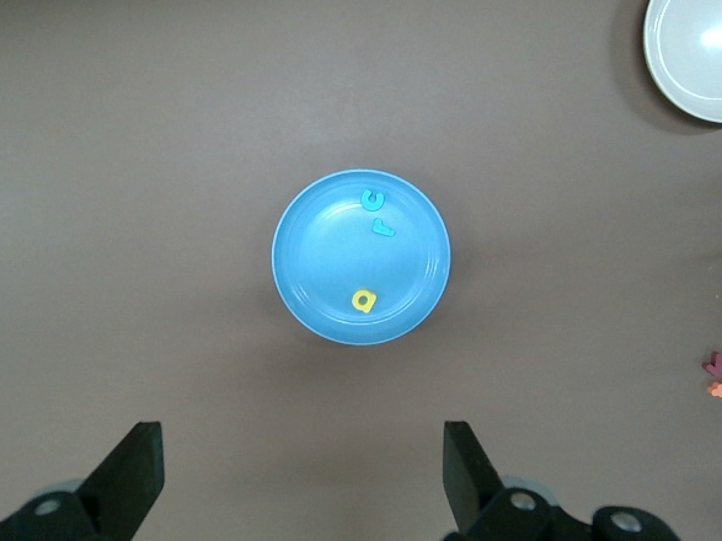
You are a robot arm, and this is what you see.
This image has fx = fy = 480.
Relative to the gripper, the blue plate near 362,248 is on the right.
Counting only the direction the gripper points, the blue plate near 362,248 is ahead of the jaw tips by 0.387 m.
